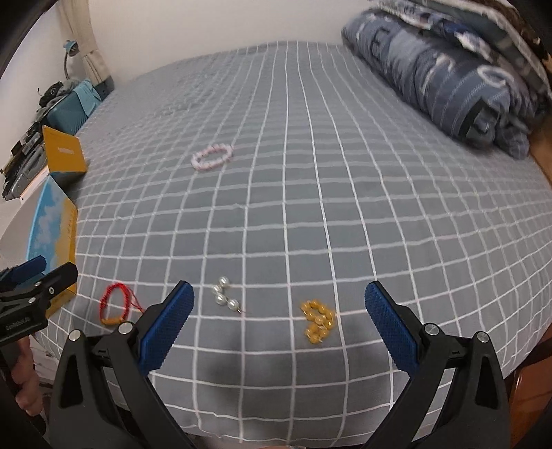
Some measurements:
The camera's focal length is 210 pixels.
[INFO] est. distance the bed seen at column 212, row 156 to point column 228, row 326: 29.0 cm
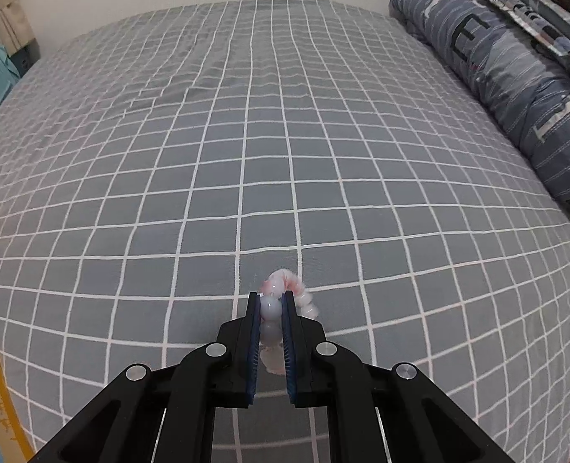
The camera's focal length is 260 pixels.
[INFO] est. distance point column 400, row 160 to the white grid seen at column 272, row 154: 16.0 cm
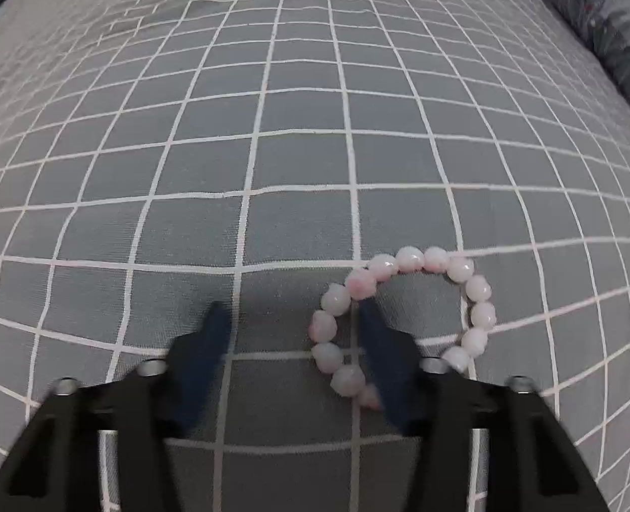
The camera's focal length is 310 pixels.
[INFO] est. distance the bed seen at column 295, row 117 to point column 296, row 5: 18.2 cm
